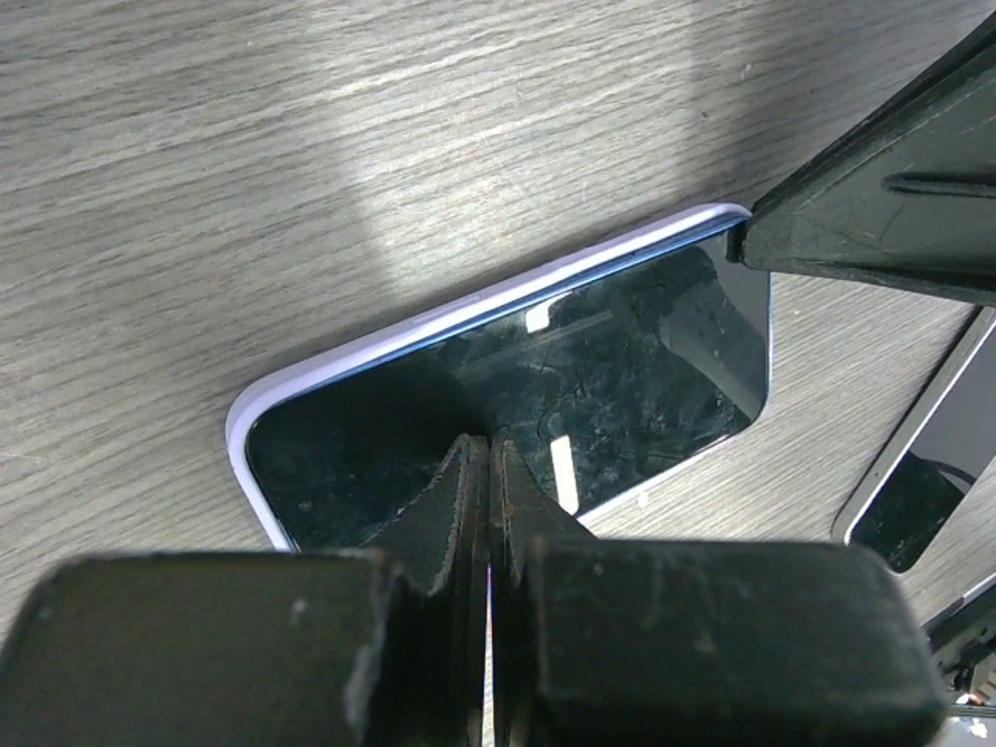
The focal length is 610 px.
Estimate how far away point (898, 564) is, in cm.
28.6
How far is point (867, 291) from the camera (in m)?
0.218
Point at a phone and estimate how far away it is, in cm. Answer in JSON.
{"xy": [617, 358], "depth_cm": 16.4}
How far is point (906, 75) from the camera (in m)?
0.189
